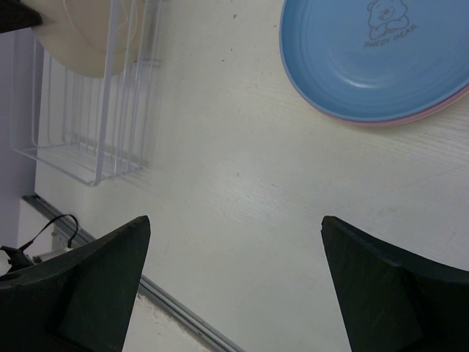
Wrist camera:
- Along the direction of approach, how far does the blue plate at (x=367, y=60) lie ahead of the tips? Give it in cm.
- 19.6 centimeters
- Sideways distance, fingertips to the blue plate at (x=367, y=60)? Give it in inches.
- Right: 5.2 inches
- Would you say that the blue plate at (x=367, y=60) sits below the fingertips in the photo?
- No
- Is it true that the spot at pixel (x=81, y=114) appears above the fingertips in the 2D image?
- Yes
